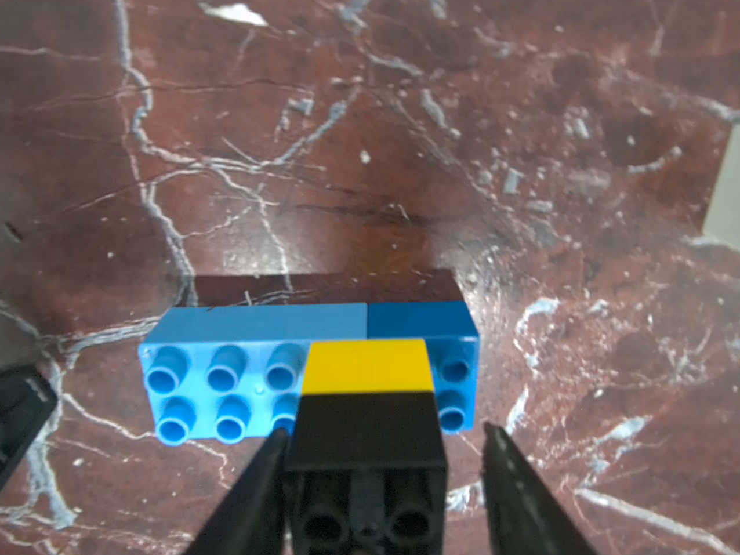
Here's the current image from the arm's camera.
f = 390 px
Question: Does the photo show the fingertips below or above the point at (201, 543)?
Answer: Above.

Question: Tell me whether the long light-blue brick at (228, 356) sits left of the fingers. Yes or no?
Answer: Yes.

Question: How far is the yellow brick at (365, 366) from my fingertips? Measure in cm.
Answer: 2.2 centimeters.

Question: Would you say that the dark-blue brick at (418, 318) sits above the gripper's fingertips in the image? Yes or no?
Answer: Yes.

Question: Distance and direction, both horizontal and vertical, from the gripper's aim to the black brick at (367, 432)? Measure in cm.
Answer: Left by 0.4 centimeters / up by 2.0 centimeters.

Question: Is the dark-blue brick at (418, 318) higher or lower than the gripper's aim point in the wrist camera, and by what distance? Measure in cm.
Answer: Up by 1.1 centimeters.

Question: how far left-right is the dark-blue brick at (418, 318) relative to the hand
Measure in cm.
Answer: Right by 0.9 centimeters.

